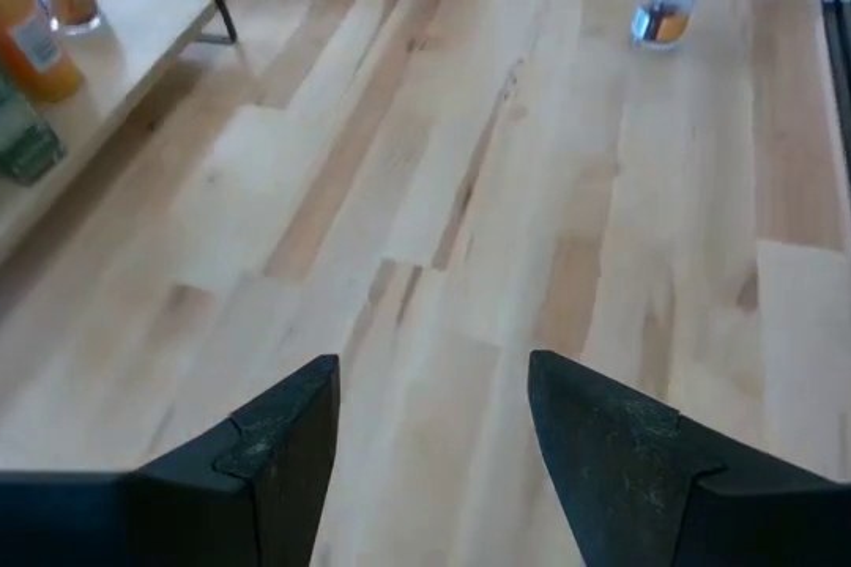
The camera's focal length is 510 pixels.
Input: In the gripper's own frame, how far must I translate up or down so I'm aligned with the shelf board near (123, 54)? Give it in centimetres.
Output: Up by 9.5 cm
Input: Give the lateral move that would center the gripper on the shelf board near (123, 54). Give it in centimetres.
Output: Left by 23.1 cm
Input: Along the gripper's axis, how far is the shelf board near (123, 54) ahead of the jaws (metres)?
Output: 0.373 m
